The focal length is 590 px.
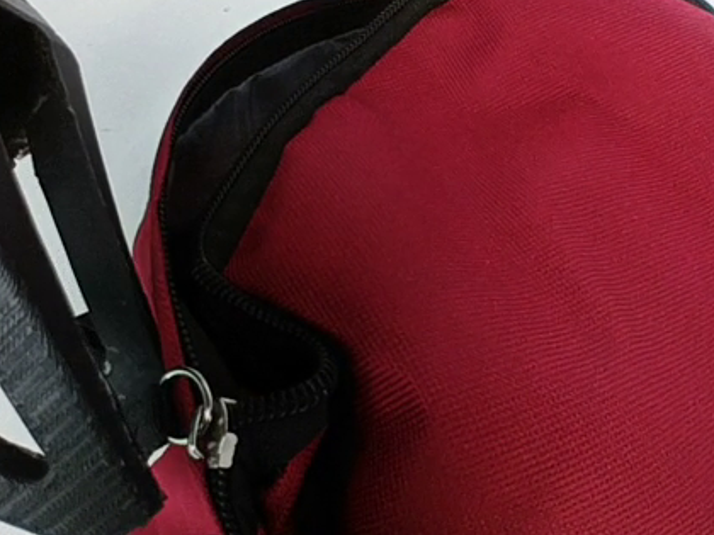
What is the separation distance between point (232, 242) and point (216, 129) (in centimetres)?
3.3

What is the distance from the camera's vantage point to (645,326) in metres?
0.12

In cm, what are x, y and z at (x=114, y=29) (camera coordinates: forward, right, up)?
(32.1, -14.7, 14.9)

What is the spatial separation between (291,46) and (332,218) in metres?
0.06

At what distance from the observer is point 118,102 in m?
0.30

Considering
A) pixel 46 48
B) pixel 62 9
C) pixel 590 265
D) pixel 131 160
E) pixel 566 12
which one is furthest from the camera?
pixel 62 9

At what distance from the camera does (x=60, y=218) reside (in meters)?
0.10

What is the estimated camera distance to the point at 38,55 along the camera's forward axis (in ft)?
0.31

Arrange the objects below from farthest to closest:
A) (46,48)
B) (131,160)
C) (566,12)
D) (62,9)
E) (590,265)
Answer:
(62,9)
(131,160)
(566,12)
(590,265)
(46,48)

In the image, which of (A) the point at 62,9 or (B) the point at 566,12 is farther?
(A) the point at 62,9

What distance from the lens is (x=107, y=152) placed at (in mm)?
280

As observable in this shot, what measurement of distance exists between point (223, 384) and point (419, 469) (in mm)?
39

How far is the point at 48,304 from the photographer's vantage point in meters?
0.06

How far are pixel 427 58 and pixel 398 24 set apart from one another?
1.3 cm

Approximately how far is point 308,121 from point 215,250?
0.04 m

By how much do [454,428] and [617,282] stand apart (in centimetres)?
4.9

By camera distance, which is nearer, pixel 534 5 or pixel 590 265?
pixel 590 265

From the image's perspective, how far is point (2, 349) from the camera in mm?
58

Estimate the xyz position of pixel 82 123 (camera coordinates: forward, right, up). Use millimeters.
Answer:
(100, -52, 28)

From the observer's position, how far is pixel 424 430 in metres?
0.11

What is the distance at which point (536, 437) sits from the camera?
4.07 inches

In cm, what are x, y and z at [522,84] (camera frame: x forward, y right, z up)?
(14.1, 4.3, 4.6)

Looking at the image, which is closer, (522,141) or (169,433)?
(169,433)
